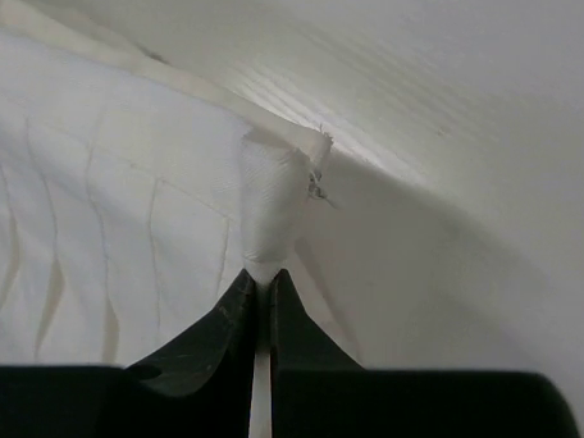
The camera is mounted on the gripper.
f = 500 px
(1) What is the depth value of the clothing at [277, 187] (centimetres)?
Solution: It's roughly 12.7 cm from the lens.
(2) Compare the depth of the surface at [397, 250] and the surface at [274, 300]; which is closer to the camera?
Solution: The surface at [274, 300] is the nearer one.
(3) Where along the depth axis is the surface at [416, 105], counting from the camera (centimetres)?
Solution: It's roughly 24.9 cm from the lens.
